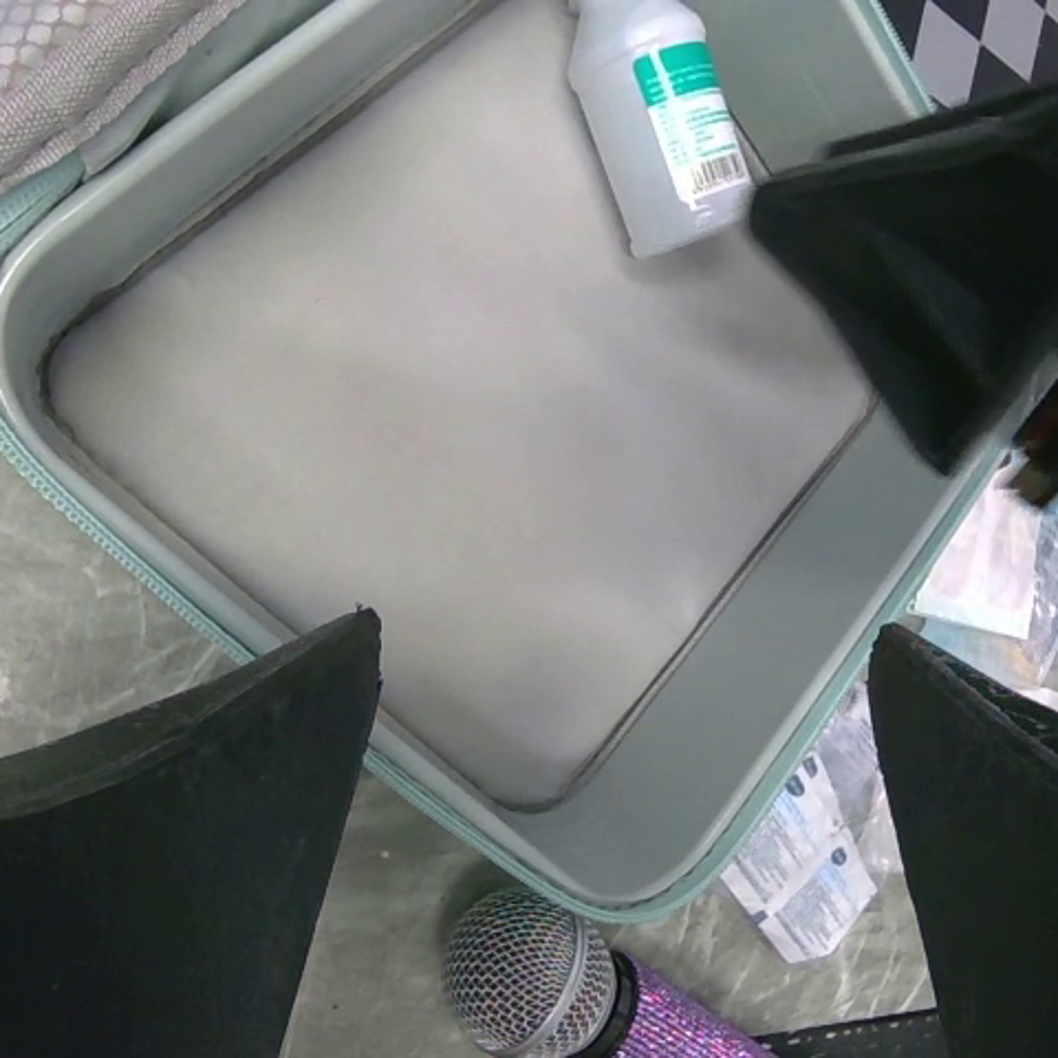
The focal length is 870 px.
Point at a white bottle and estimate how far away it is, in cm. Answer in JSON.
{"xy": [642, 60], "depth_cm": 26.8}
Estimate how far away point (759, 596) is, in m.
0.320
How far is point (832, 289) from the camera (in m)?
0.189
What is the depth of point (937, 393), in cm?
17.5
